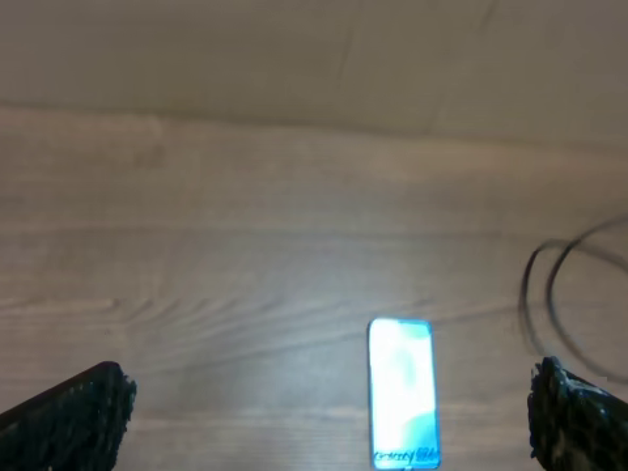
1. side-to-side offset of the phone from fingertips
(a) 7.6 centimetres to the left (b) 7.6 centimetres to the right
(b)
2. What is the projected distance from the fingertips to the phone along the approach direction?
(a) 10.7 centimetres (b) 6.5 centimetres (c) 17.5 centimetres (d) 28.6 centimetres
(d)
